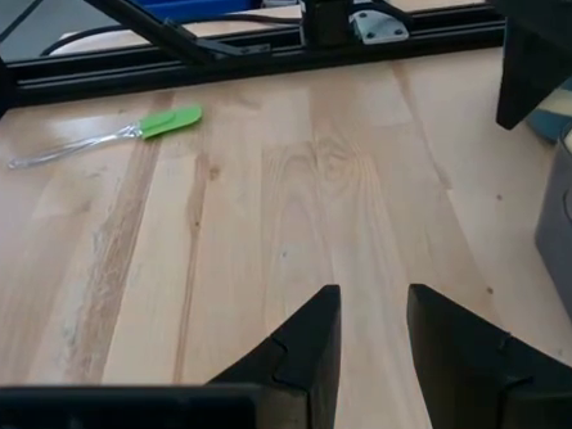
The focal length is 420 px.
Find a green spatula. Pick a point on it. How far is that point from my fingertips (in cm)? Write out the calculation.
Where the fingertips would meet: at (372, 300), depth ≈ 10.9 cm
Green spatula: at (163, 122), depth ≈ 39.6 cm
Forward = object depth − fingertip depth = 39.6 − 10.9 = 28.7 cm
Right of the fingertips ≈ -17.1 cm
Down from the fingertips ≈ -12.0 cm
Straight-line distance = √(forward² + right² + down²) = √(28.7² + (-17.1)² + (-12.0)²) = 35.5 cm
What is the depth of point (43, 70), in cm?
45.6
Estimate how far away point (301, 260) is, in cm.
28.4
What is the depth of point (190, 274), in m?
0.28
